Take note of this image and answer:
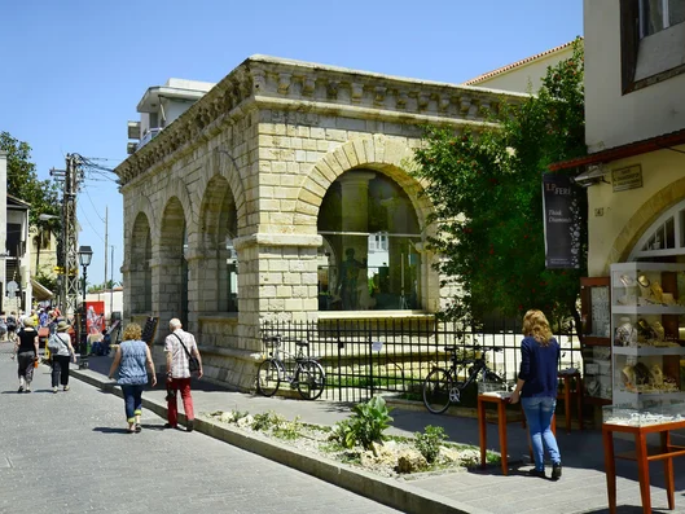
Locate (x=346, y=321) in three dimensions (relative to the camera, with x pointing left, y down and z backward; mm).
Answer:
(-83, 1378, -16062)

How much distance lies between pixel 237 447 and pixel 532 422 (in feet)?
14.7

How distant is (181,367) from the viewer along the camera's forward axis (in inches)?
468

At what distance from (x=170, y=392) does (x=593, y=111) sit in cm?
751

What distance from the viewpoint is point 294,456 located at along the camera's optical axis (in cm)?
884

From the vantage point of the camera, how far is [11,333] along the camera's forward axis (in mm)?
40734

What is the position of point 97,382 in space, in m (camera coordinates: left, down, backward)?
(6.11, 3.14, -18.85)

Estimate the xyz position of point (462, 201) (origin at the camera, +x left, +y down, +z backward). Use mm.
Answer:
(-2038, -942, -12764)

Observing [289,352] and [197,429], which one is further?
[289,352]

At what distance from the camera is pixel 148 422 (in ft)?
41.5

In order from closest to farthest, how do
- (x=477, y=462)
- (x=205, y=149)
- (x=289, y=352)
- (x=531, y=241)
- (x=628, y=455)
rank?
(x=628, y=455) → (x=477, y=462) → (x=531, y=241) → (x=289, y=352) → (x=205, y=149)

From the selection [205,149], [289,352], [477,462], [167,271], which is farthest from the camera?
[167,271]

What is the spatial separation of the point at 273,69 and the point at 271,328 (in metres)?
5.19

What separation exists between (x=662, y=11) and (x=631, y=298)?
3.47m

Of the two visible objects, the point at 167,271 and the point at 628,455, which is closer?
the point at 628,455

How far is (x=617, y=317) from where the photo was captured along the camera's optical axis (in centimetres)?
908

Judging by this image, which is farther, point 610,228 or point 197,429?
point 197,429

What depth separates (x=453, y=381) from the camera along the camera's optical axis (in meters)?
11.8

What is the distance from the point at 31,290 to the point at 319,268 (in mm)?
45350

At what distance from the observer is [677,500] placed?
6.30 m

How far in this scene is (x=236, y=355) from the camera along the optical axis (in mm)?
16174

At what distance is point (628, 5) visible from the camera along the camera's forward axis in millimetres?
9317

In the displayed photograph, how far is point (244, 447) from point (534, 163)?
6417 millimetres
